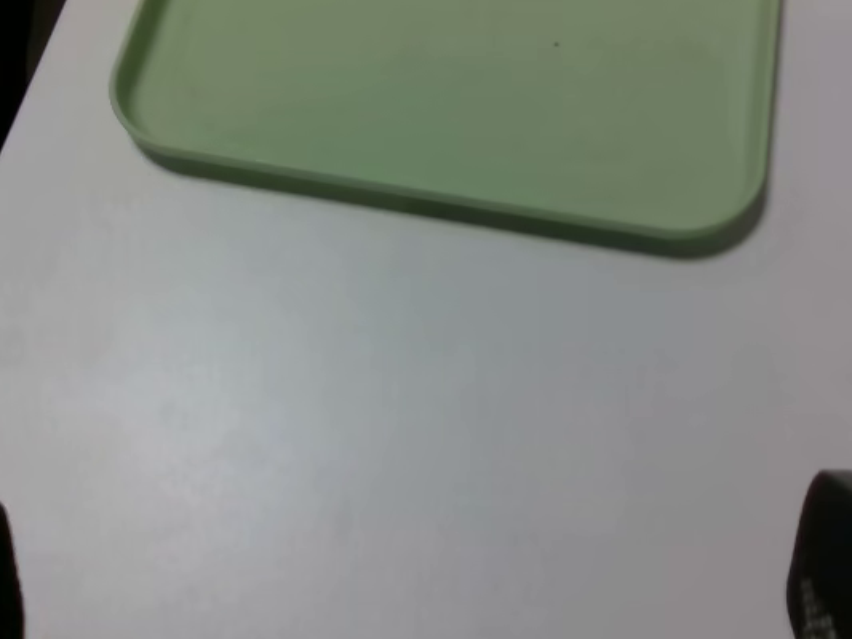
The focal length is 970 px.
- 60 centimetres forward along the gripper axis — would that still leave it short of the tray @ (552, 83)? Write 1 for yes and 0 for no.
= 0
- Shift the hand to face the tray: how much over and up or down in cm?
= right 7.4, then up 1.0
